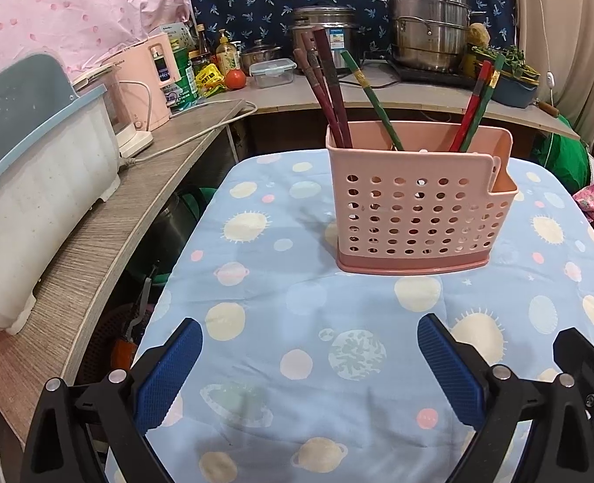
Relative to the camera, point (514, 320) sits at a depth of 203 millimetres.
From where the picture was taken, point (273, 193) is about 413 millimetres away.
The camera sees point (410, 231) at a depth of 238 millimetres.
The camera is separated from point (531, 151) by 643 millimetres.
The camera sees point (296, 120) at a depth of 752 millimetres.
The direct distance between point (296, 120) and point (410, 231) works out to 634 millimetres.
